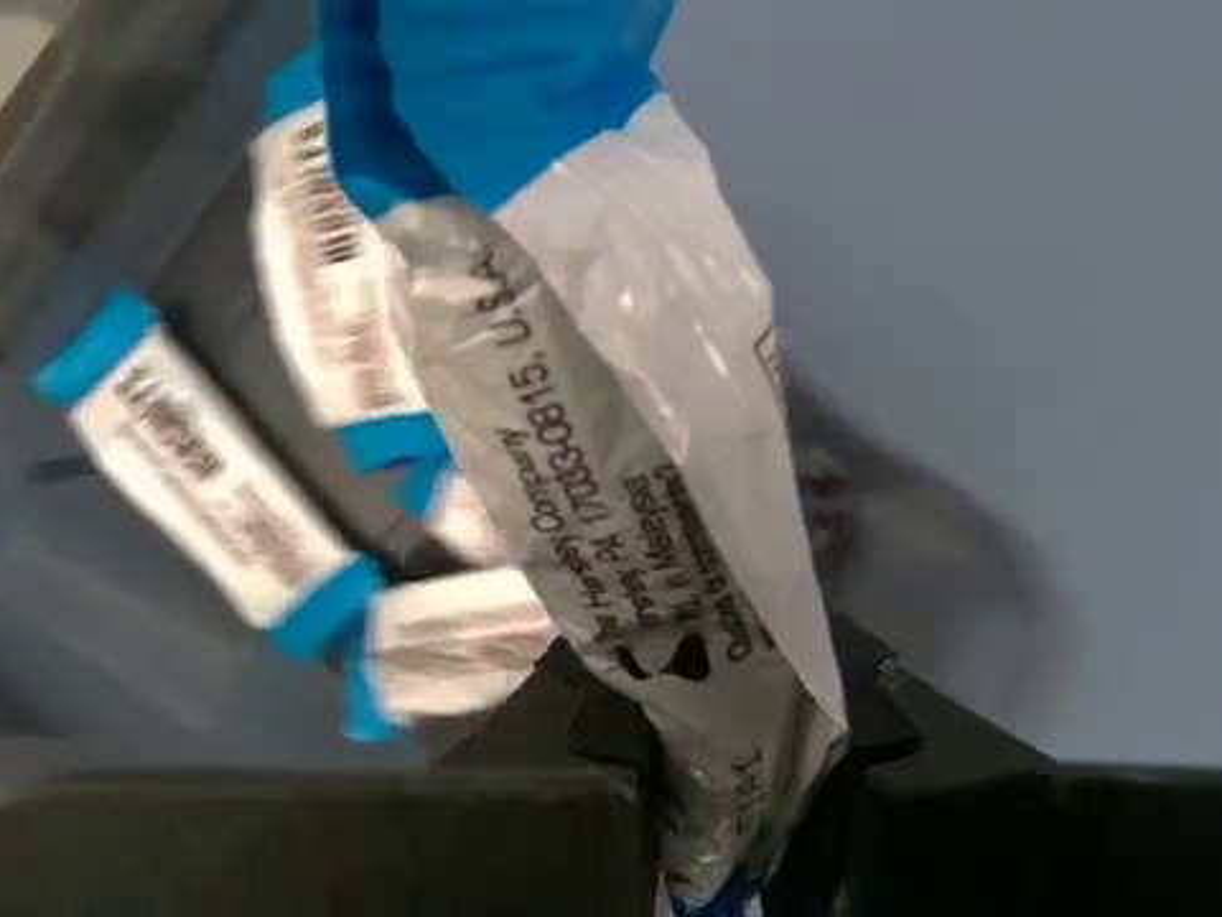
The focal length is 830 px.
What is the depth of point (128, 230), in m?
0.194
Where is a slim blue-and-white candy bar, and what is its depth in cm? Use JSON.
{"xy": [164, 434], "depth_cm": 18.9}
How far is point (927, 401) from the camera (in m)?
0.185
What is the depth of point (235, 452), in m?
0.191
